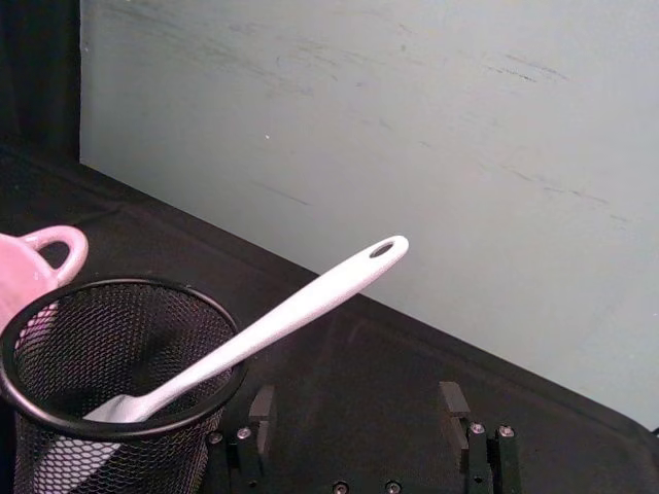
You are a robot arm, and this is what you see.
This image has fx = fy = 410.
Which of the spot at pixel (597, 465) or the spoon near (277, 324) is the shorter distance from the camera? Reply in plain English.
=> Of the spot at pixel (597, 465) and the spoon near (277, 324), the one in front from the camera's view is the spoon near (277, 324).
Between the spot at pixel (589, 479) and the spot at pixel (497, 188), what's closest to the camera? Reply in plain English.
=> Looking at the spot at pixel (589, 479) and the spot at pixel (497, 188), what sits nearer the lens is the spot at pixel (589, 479).
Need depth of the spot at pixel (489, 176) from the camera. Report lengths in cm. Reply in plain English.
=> In this image, the depth of the spot at pixel (489, 176) is roughly 64.5 centimetres.
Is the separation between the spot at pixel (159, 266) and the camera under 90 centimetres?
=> yes
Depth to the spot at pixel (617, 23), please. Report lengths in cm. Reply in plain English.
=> The camera is separated from the spot at pixel (617, 23) by 53.1 centimetres.
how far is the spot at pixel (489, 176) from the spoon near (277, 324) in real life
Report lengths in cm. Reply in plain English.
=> The actual distance between the spoon near (277, 324) and the spot at pixel (489, 176) is close to 57.5 centimetres.
